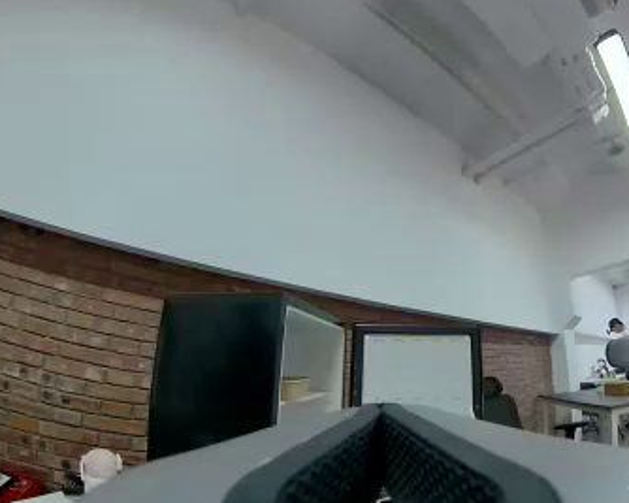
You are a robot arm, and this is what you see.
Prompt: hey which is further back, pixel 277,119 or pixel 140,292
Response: pixel 277,119

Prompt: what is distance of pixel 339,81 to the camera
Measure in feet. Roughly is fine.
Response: about 6 feet

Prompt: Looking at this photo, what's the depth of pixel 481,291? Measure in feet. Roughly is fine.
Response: about 6 feet

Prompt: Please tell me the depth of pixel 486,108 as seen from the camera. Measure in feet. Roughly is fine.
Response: about 6 feet

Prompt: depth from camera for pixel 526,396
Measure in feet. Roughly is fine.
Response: about 7 feet

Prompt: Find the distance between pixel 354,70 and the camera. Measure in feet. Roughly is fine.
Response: about 6 feet

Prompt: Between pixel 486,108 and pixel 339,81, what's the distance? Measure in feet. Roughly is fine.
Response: about 4 feet

